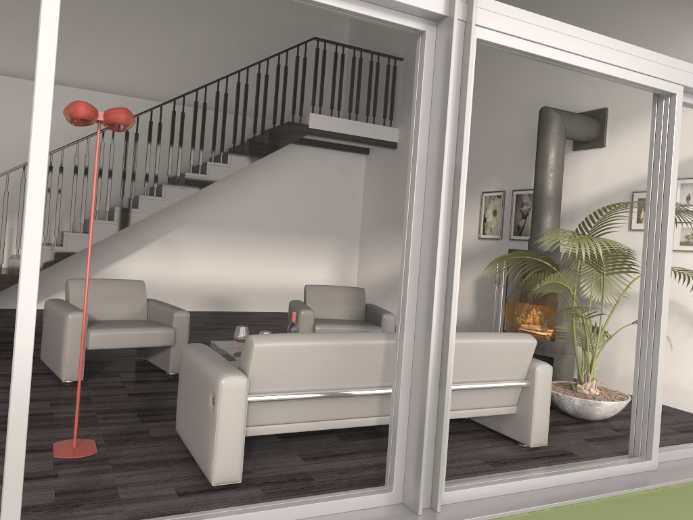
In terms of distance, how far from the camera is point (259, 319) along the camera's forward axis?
8558 millimetres

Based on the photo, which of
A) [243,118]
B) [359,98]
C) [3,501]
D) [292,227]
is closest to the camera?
[3,501]

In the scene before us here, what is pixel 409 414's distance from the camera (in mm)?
2724

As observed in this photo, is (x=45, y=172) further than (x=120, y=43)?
No

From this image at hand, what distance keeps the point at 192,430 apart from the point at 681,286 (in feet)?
13.6

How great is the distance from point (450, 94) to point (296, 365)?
4.83ft

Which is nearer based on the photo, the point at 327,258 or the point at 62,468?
the point at 62,468

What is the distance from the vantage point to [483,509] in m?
2.72

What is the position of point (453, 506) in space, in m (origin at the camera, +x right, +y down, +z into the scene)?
(0.49, 1.23, 2.73)

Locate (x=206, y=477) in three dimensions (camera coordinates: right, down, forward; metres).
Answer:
(-0.65, 1.12, 2.80)

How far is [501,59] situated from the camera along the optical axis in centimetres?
727

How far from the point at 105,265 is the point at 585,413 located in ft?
21.4

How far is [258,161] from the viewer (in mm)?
9321

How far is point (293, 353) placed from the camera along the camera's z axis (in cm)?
291

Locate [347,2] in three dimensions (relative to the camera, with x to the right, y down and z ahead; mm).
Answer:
(4, -991, 2536)

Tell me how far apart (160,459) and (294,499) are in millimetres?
910

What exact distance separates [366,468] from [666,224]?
2.16m

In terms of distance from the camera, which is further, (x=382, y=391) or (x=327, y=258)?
(x=327, y=258)

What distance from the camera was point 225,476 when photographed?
108 inches

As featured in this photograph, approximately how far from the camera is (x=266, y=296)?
9433 mm

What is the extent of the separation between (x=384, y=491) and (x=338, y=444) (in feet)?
2.76

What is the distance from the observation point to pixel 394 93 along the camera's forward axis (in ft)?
31.0

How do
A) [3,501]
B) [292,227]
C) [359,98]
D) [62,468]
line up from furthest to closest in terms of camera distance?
[292,227] → [359,98] → [62,468] → [3,501]
